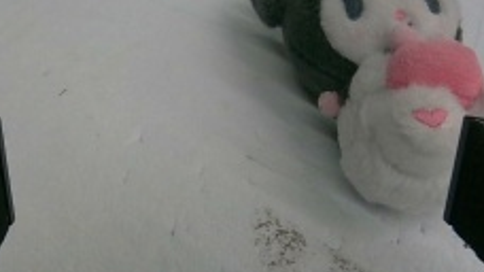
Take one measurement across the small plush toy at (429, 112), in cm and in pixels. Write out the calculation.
Actual size ≈ 4.9 cm
Edges: (346, 175), (480, 75)
Size in pixels = √((480 − 346)² + (175 − 75)²) = 167 px
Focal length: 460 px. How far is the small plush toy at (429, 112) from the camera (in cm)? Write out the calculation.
Depth = focal length × actual size / size in pixels = 460 × 4.9 / 167 = 13.5 cm
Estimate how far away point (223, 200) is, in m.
0.166
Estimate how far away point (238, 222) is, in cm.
16.1
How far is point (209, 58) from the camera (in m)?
0.213
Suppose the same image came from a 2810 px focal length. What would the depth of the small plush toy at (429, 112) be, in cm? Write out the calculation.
Depth = focal length × actual size / size in pixels = 2810 × 4.9 / 167 = 82.4 cm
